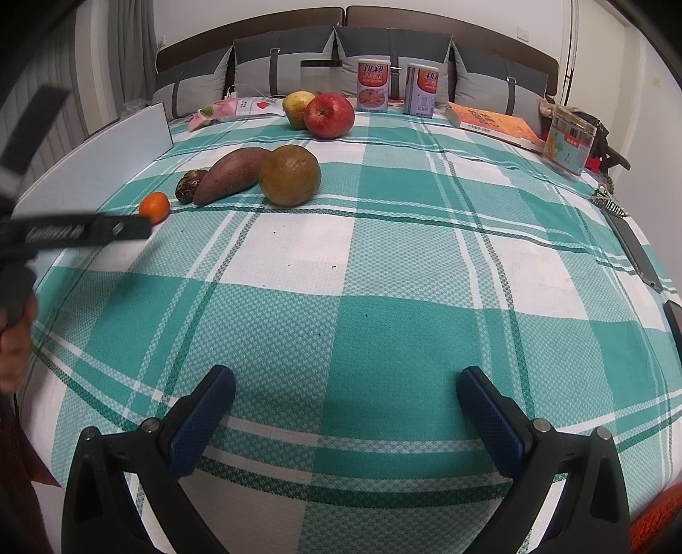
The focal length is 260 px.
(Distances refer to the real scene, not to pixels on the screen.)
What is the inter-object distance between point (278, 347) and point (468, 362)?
0.092 meters

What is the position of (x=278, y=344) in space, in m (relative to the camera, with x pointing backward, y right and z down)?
(-0.121, -0.032, 0.025)

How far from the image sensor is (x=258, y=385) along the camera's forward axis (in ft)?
0.352

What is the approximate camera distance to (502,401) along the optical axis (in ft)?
0.246

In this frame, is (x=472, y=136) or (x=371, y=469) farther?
(x=472, y=136)

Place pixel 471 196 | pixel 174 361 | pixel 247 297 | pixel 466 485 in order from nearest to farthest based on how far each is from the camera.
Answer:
pixel 466 485 → pixel 174 361 → pixel 247 297 → pixel 471 196

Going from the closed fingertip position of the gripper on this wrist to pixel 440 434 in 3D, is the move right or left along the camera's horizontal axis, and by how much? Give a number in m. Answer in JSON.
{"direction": "right", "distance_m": 0.039}

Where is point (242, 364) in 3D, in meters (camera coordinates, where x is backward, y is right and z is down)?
(-0.114, -0.048, 0.033)

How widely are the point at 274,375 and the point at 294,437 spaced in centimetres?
3.0

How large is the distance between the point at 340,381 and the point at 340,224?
11.3cm

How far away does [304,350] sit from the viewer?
0.119 m

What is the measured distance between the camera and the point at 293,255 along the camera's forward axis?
0.527 feet

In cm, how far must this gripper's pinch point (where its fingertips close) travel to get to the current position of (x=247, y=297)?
6.5

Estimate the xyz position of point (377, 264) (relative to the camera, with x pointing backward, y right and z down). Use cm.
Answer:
(-15.6, 2.0, -1.7)

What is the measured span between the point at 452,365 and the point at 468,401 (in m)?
0.023

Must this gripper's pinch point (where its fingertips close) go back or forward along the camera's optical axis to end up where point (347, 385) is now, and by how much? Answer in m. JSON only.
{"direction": "back", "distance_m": 0.021}

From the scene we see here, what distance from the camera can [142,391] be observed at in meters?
0.098

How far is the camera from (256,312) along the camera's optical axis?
132 mm

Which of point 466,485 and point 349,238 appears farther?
point 349,238

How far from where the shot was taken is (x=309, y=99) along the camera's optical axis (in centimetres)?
30.2

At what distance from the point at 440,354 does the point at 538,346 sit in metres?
0.065

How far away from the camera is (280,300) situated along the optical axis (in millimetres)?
138

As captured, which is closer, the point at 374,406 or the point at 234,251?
the point at 374,406

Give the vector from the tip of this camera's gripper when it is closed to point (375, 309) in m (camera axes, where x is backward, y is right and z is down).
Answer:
(-0.005, 0.015, -0.028)

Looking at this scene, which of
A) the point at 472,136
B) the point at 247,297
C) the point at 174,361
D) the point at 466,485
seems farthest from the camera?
the point at 472,136

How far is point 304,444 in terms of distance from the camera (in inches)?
3.61

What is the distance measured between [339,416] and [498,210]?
220 mm
